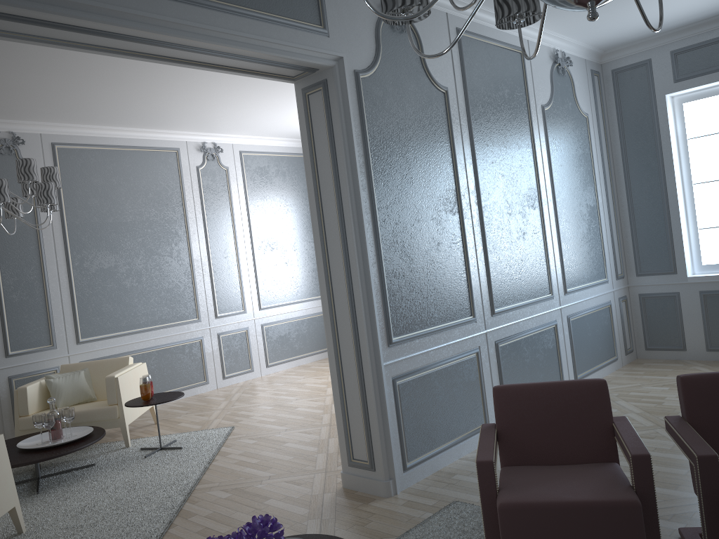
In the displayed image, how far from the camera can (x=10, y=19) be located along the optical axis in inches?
83.5

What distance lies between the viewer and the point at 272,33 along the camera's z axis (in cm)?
284

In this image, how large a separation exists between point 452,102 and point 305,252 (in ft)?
13.7

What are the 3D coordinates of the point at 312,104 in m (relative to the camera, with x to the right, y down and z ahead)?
(-0.25, -0.81, 3.26)

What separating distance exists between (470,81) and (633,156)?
225 centimetres

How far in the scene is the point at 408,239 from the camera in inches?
134

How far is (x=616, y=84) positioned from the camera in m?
5.49

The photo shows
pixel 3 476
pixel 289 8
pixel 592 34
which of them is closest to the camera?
pixel 289 8

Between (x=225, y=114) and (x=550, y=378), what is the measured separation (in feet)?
12.6

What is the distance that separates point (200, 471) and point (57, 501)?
2.70ft

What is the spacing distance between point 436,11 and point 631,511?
297 cm

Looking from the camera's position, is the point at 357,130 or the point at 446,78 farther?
the point at 446,78

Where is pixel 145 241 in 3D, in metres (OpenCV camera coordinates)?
(-2.13, -0.17, 6.20)

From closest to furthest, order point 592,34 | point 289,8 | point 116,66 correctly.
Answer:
point 289,8, point 116,66, point 592,34

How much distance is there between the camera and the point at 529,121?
14.8 ft

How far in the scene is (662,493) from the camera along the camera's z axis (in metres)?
2.80

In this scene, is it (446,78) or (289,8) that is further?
(446,78)

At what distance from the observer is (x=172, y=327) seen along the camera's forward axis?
633 cm

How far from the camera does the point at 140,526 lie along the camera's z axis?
10.3 feet

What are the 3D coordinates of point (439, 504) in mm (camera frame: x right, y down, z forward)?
(382, 1176, 2981)

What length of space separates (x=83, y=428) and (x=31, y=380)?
1309mm

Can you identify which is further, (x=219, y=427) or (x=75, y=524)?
(x=219, y=427)

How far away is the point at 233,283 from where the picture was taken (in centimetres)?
690
